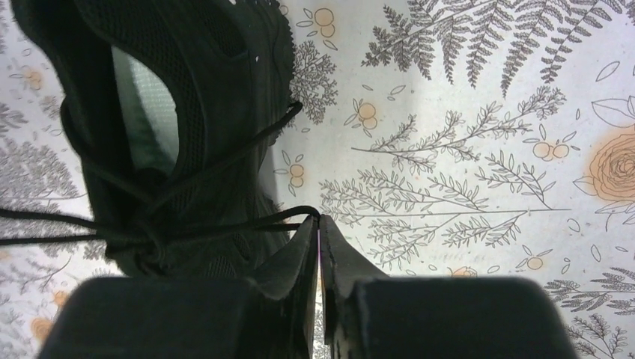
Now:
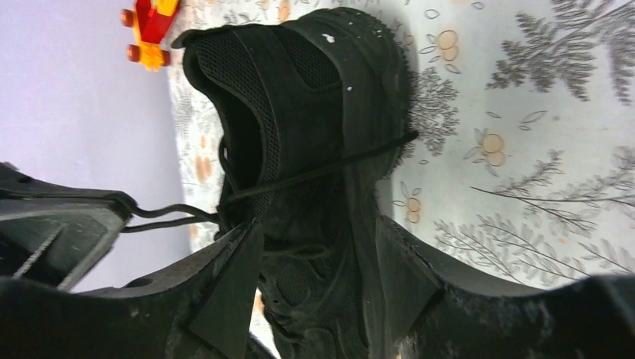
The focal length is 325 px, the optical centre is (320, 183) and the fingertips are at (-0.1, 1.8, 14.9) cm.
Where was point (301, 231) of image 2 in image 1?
[230, 220]
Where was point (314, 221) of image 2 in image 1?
[241, 206]
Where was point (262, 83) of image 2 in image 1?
[179, 49]
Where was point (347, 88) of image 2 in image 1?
[255, 58]
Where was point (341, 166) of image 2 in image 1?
[257, 142]
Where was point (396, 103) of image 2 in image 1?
[283, 75]
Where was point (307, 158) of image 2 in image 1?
[233, 137]
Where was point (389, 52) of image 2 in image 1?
[279, 22]
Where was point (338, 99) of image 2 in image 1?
[249, 71]
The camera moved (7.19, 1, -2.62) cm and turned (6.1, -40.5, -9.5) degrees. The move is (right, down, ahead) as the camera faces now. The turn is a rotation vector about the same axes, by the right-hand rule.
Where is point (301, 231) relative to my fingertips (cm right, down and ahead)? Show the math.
In image 1: (230, 220)
Lens distortion: small
Corrected for the turn = (230, 220) rotated by (-6.1, 40.5, 9.5) degrees = (462, 264)
Disparity in x = 462 − 301 = 161 px
Pixels from centre = 462 − 320 = 142 px
Depth = (focal length × move right − pixels from centre × move ahead) / disparity = (325 × 7.19 − 142 × (-2.62)) / 161 = (2336.75 − (-372.04)) / 161 = 2708.79 / 161 = 16.8 cm
Right of the camera = (x − centre x) × depth / focal length = (301 − 320) × 16.8 / 325 = -1.0 cm
Down from the camera = (y − centre y) × depth / focal length = (231 − 183) × 16.8 / 325 = 2.5 cm
Offset = (right, down, depth) − fingertips = (-1.0, 2.5, 16.8) − (-0.1, 1.8, 14.9) = (-0.9, 0.7, 1.9) cm
Between the fingers? no
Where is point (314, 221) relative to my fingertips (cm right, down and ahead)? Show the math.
In image 1: (241, 206)
Lens distortion: small
Corrected for the turn = (241, 206) rotated by (-6.1, 40.5, 9.5) degrees = (477, 252)
Disparity in x = 477 − 314 = 163 px
Pixels from centre = 477 − 320 = 157 px
Depth = (focal length × move right − pixels from centre × move ahead) / disparity = (325 × 7.19 − 157 × (-2.62)) / 163 = (2336.75 − (-411.34)) / 163 = 2748.09 / 163 = 16.9 cm
Right of the camera = (x − centre x) × depth / focal length = (314 − 320) × 16.9 / 325 = -0.3 cm
Down from the camera = (y − centre y) × depth / focal length = (221 − 183) × 16.9 / 325 = 2.0 cm
Offset = (right, down, depth) − fingertips = (-0.3, 2.0, 16.9) − (-0.1, 1.8, 14.9) = (-0.2, 0.2, 2.0) cm
Between the fingers? maybe
